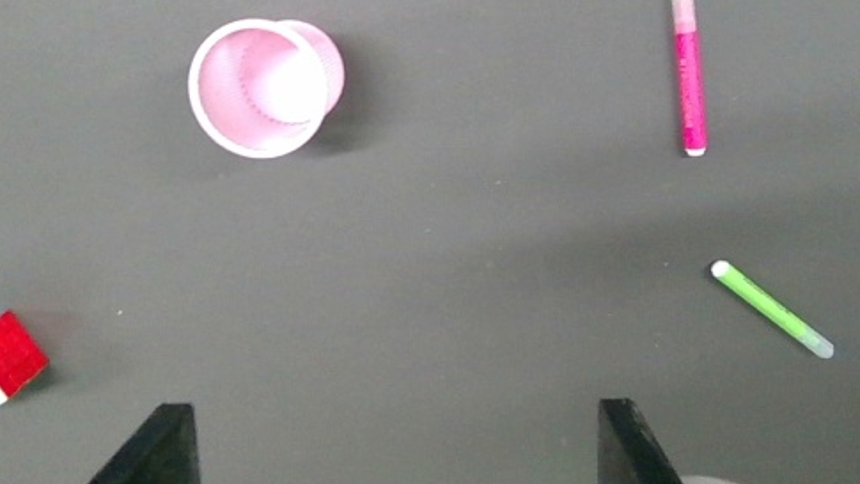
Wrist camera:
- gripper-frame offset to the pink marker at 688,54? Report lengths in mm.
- 198 mm right; 132 mm up; 375 mm forward
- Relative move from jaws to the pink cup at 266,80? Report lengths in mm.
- 128 mm left; 112 mm up; 383 mm forward
